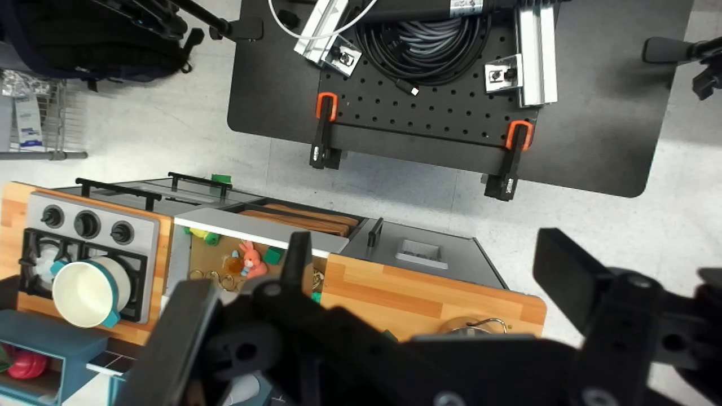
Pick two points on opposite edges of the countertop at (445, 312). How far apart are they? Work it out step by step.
True size: about 39.4 cm
Edges: (322, 287), (541, 333)
Apparent size = sqrt((541 - 322)^2 + (333 - 287)^2) = 224 px
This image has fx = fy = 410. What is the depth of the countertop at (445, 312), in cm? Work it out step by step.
Distance from the camera = focal length * true size / apparent size = 410 * 39.4 / 224 = 72.1 cm
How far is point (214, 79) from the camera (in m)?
1.375
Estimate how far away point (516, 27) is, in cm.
50.8
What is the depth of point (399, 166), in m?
1.289
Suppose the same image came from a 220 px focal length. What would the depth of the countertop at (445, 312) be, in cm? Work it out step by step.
Distance from the camera = focal length * true size / apparent size = 220 * 39.4 / 224 = 38.7 cm
